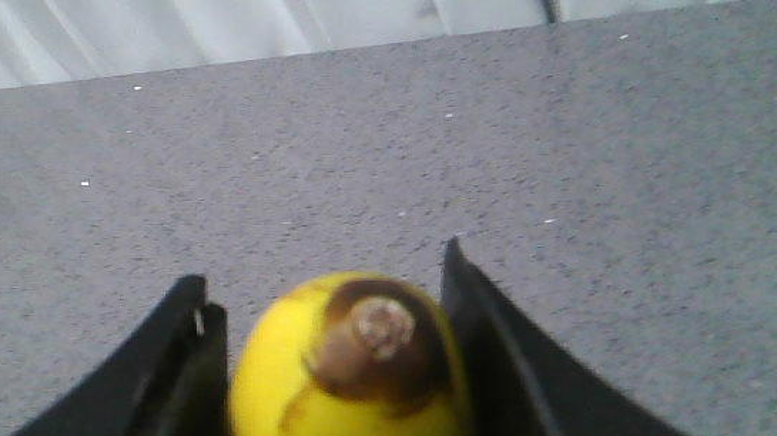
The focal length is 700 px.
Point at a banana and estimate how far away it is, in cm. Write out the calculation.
Location: (351, 398)
Endpoints: (233, 381), (465, 381)
Apparent span = 465 - 233 = 232 px
Actual span: about 2.8 cm
Depth = focal length * actual span / apparent span = 700 * 2.8 / 232 = 8.4 cm
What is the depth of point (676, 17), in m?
0.502
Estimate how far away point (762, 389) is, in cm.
30.4
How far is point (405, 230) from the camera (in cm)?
45.5
